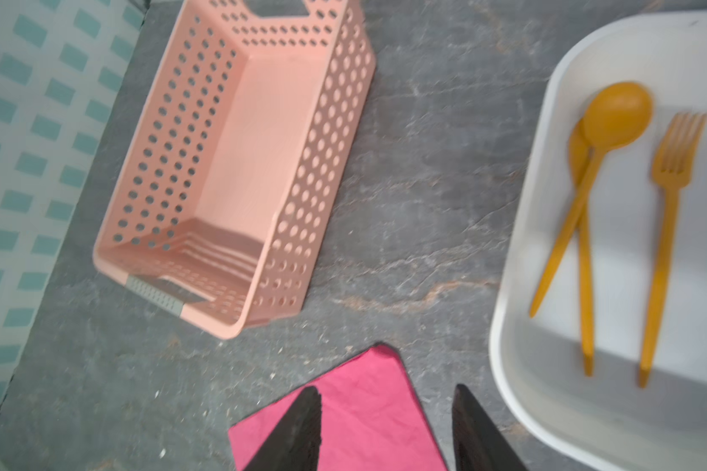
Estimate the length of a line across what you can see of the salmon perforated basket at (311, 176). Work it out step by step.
Actual size ≈ 22.0 cm
Edge pixels: (138, 120), (338, 185)
Size in pixels = √((338 - 138)² + (185 - 120)²) = 210 px
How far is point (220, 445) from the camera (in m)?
0.298
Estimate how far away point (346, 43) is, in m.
0.247
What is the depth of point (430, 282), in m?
0.255
